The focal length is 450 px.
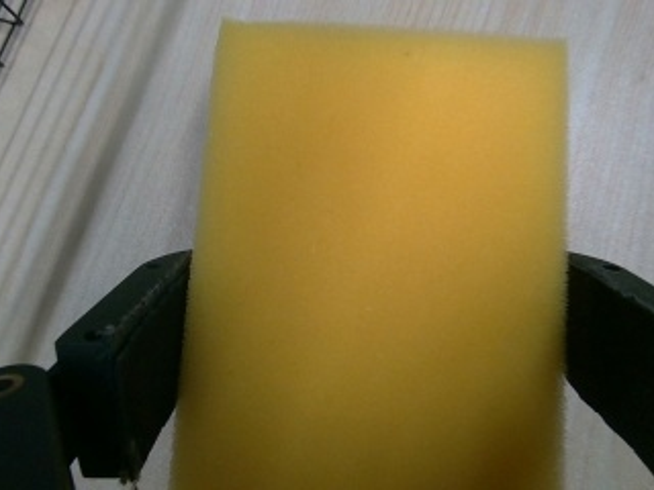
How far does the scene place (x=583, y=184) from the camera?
0.368ft

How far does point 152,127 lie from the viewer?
11.5 centimetres

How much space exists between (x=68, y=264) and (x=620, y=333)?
0.12m

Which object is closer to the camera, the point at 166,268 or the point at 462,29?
the point at 166,268

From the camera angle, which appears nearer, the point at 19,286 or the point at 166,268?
the point at 166,268

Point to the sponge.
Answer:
[377,225]

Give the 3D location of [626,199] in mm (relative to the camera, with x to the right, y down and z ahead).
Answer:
(77, -12, 112)

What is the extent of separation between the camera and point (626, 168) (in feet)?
0.37

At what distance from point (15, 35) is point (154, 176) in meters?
0.05

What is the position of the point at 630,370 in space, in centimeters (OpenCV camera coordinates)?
(5.1, 2.1, 7.3)

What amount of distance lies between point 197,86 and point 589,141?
10.3cm

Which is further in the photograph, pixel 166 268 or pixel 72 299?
pixel 72 299

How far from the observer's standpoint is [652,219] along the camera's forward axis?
0.364 ft

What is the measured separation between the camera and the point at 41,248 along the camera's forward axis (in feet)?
0.37

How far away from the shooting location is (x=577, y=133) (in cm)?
11.3

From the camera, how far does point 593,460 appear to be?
0.349 feet

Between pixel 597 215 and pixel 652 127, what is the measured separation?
28mm

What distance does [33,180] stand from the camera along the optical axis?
11.5cm
